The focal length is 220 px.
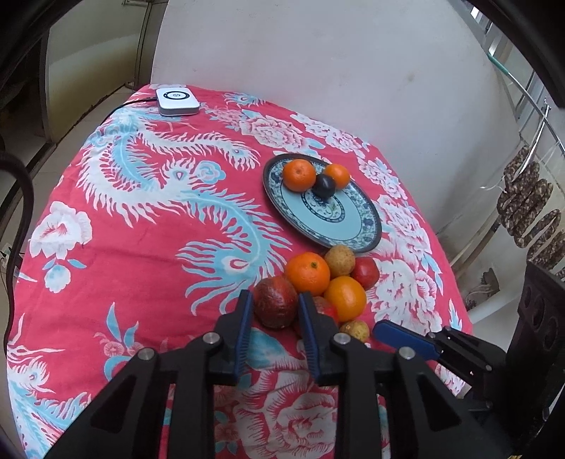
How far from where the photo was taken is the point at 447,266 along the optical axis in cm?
29.3

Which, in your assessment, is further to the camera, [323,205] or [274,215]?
[323,205]

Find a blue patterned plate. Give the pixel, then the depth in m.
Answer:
(367, 226), 0.235 m

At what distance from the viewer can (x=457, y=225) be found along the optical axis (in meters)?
0.81

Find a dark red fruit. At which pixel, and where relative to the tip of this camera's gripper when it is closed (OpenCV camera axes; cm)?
(274, 313), offset (0.1, 0.7, -0.8)

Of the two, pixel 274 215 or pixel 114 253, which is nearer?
pixel 114 253

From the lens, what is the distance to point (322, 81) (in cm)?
33.9

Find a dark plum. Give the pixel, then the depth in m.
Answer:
(324, 186), 0.224 m

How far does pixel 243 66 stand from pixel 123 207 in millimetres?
341

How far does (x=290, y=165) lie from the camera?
0.674ft

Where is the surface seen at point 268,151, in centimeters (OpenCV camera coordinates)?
(-0.5, -11.6, 26.4)

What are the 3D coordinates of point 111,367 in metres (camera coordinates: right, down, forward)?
(-0.094, 0.073, 0.083)

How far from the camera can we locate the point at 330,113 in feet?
1.33

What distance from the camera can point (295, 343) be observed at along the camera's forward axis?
0.449ft

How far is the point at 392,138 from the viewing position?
18.14 inches

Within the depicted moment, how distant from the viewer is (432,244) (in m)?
0.31

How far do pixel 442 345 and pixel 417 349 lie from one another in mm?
23

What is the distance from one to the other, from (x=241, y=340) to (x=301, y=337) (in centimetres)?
7.4

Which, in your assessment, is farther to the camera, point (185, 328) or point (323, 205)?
point (323, 205)

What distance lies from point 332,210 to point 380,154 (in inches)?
14.39

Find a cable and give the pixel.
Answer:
(143,100)
